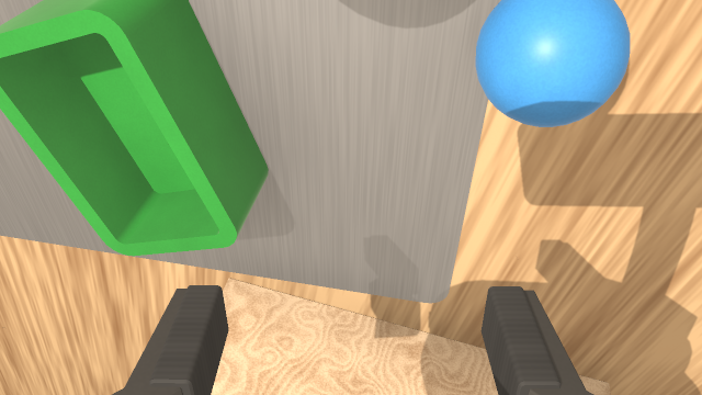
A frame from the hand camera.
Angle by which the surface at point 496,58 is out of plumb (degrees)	39
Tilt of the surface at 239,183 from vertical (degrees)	0
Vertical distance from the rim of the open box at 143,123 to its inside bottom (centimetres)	3
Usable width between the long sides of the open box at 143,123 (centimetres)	5
